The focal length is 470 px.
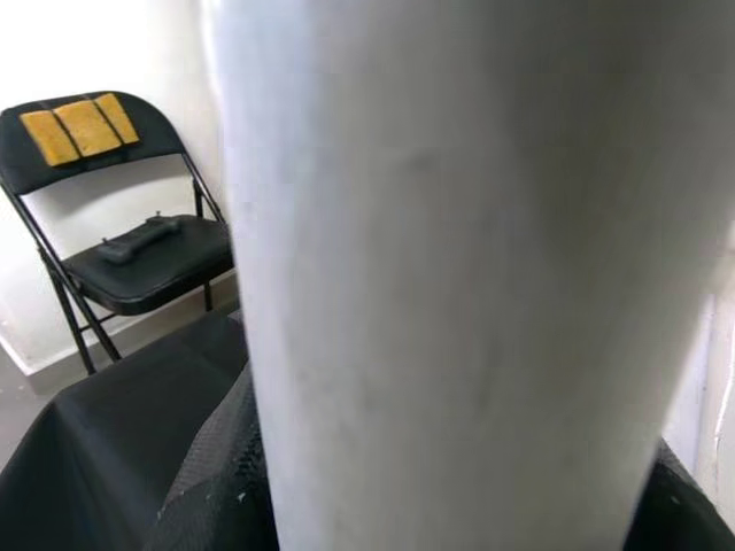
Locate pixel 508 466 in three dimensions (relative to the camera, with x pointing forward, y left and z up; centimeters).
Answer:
(6.1, -1.8, -2.6)

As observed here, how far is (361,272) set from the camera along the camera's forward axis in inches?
2.18

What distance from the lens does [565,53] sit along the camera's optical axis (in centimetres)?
4.8

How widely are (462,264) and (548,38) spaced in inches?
1.00

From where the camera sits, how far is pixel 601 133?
5.1 centimetres

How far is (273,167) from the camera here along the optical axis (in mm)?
57

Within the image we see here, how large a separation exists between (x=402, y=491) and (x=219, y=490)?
0.081 feet

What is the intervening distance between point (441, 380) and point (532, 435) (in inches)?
0.58

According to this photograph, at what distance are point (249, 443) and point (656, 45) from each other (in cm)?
7.1

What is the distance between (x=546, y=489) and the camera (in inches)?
2.47

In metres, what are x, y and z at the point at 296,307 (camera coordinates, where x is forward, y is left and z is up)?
(0.060, 0.009, -0.004)

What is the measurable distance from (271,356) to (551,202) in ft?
0.136

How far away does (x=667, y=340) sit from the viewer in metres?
0.065

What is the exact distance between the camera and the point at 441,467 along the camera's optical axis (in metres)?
0.061

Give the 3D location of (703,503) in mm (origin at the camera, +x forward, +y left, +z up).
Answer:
(62, -45, -31)

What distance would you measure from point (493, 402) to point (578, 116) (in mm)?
35

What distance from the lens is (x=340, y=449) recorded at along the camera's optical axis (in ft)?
0.205

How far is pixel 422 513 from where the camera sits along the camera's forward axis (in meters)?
0.064
